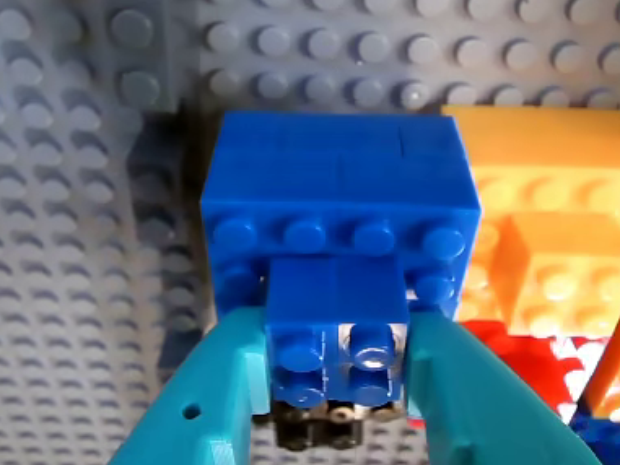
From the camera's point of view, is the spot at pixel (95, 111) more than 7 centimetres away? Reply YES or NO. YES.
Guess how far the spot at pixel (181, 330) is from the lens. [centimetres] Approx. 12.7 centimetres.
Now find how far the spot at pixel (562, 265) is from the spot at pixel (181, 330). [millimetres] Approx. 82 millimetres.
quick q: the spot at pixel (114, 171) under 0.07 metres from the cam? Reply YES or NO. NO.
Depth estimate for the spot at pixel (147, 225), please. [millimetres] Approx. 84 millimetres.
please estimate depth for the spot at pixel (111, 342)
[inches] Approx. 5.1 inches.
